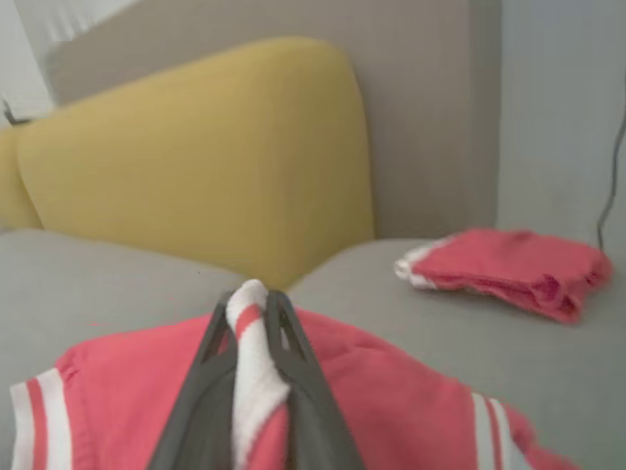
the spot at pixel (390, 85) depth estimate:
80.5 centimeters
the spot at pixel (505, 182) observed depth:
103.0 centimeters
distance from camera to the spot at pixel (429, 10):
72.7 centimeters
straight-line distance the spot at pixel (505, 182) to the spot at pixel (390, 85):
41.7 centimeters
